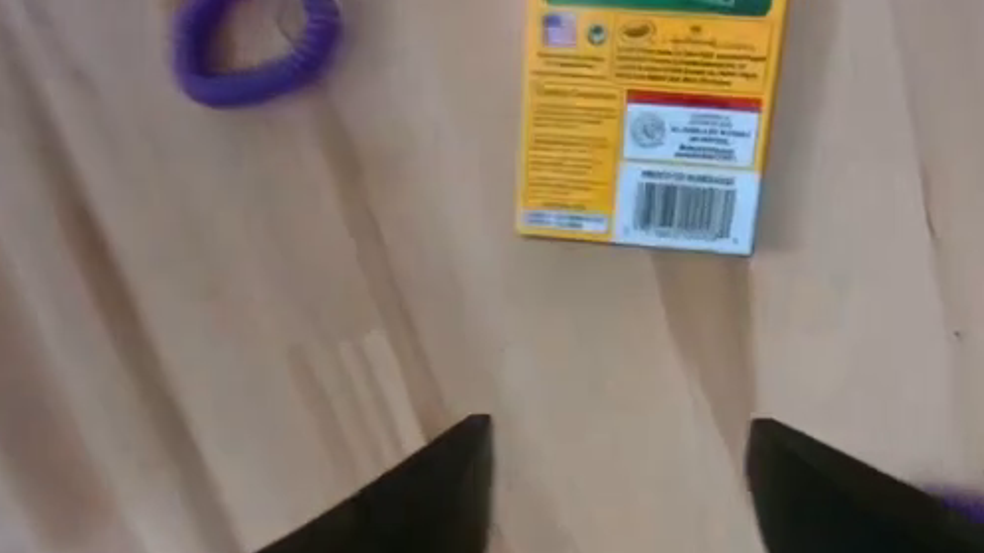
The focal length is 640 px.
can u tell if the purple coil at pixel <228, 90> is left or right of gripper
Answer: left
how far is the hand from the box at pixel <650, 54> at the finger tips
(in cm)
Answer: 12.4
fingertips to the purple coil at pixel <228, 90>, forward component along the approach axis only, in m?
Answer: 0.116
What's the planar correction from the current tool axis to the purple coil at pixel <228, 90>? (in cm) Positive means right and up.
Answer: [-11.5, 6.3]
